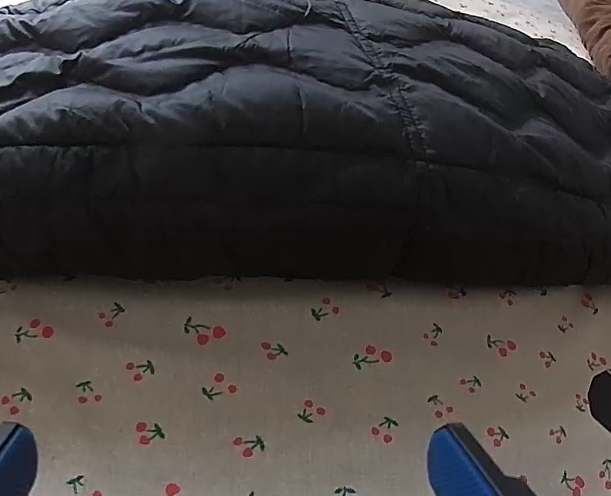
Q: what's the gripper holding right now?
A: it doesn't look like it's holding anything.
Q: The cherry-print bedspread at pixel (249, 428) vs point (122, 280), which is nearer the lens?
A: cherry-print bedspread at pixel (249, 428)
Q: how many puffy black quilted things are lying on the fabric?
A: just one
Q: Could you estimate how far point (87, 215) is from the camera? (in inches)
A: 7.4
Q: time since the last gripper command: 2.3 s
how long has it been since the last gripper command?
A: 2.3 seconds
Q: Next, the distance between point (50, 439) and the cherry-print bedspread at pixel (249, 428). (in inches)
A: 3.4
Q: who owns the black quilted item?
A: i can't tell who owns it from a photo.
